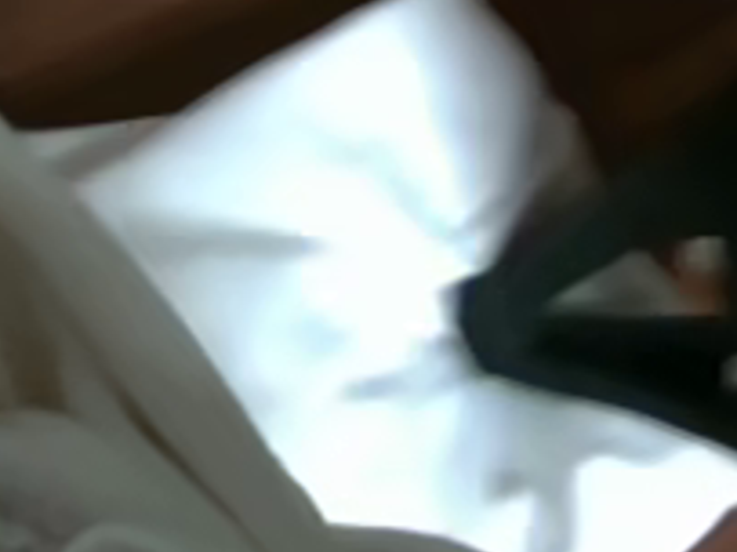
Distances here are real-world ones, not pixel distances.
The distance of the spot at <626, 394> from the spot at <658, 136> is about 82mm.
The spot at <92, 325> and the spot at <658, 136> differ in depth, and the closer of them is the spot at <92, 325>.
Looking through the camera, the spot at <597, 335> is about 217mm away.
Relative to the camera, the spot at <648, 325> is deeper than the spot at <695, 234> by 36mm.
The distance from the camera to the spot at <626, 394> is 207mm.
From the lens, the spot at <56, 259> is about 201mm away.
